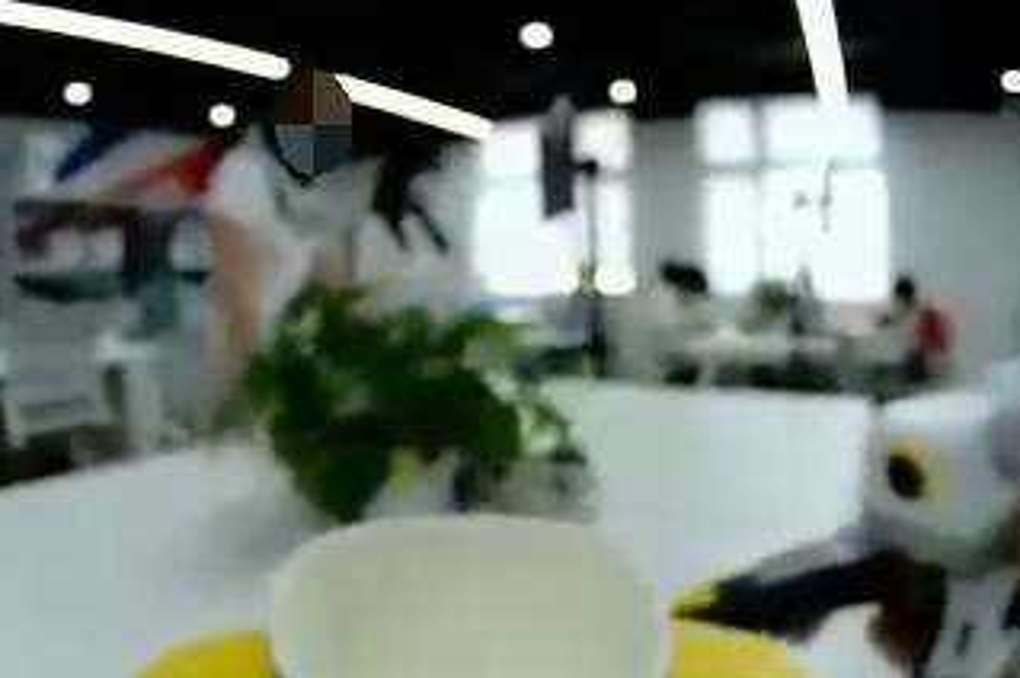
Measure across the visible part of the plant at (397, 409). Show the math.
Real size ≈ 20.0 cm
Edges: (383, 486), (417, 310)
Size in the image = √((417 - 383)² + (486 - 310)²) = 179 px
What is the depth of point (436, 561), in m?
0.110
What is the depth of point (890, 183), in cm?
438.4
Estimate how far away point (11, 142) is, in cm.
439.8
